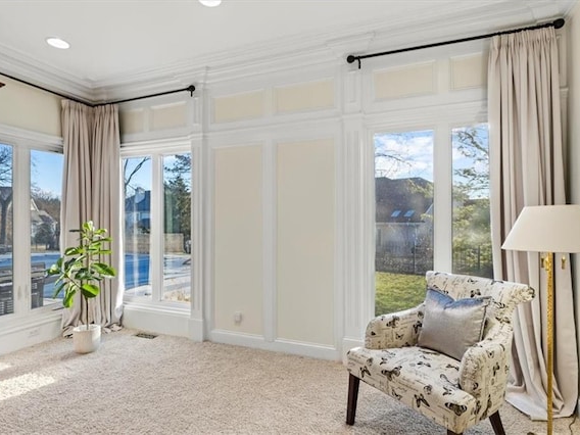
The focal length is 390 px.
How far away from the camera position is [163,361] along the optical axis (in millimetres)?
3423

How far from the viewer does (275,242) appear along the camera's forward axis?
3737 mm

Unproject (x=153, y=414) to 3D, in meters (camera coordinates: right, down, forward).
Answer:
(-0.88, 1.27, 2.53)

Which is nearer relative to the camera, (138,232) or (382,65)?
(382,65)

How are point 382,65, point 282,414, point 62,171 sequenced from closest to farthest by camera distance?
point 282,414
point 382,65
point 62,171

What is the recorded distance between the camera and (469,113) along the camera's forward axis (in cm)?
311

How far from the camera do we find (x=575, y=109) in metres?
2.65

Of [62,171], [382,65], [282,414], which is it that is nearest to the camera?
[282,414]

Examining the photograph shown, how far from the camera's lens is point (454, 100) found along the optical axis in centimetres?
313

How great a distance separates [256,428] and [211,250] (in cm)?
198

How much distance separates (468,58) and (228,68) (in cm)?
215

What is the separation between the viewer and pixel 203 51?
12.2 ft

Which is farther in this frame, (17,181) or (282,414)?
(17,181)

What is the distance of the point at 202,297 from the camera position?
4027mm

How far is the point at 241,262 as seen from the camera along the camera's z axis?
3.89 metres

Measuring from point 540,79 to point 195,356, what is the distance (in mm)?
3505

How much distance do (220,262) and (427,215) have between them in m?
2.03

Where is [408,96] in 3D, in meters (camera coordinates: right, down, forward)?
(0.98, -1.00, 3.28)

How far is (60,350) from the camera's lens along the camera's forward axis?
12.3 ft

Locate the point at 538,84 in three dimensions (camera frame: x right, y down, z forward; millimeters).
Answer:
(1732, -929, 2773)

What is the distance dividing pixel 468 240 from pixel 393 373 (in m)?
1.49

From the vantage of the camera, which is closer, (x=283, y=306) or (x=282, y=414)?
(x=282, y=414)

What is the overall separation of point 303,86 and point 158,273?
2550 millimetres
